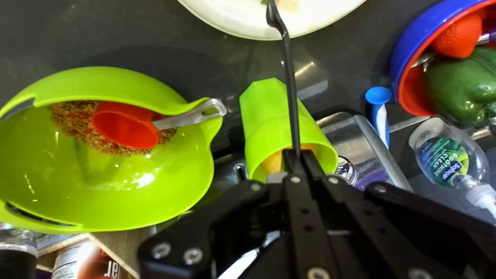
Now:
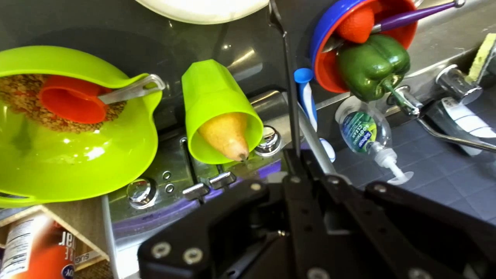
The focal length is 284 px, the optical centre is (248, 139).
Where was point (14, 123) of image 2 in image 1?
[66, 145]
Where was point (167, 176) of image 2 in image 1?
hidden
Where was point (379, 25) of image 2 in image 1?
[487, 36]
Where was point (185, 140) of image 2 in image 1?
[240, 168]
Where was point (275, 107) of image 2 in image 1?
[344, 131]
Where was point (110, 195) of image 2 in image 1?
[158, 225]
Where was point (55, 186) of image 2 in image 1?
[103, 214]
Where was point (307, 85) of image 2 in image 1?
[382, 106]
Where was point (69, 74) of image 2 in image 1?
[123, 100]
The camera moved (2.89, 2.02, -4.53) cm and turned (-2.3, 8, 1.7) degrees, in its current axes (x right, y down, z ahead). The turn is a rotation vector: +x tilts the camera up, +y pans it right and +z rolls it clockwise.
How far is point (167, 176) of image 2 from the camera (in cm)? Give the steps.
Same point in image 1: hidden, so can't triangulate
Depth ≈ 35.9 cm
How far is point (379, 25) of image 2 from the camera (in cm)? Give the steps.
Same point in image 1: (487, 36)
Lens distortion: small
With the camera's turn undone = (487, 36) rotated by (2.3, -8, -1.7) degrees = (426, 28)
Disparity in x = 426 - 379 = 47 px
Pixels from centre = 426 - 248 = 178 px
Depth = (focal length × move right - pixels from centre × move ahead) / disparity = (284 × 2.89 - 178 × (-4.53)) / 47 = (820.76 - (-806.34)) / 47 = 1627.1 / 47 = 34.6 cm
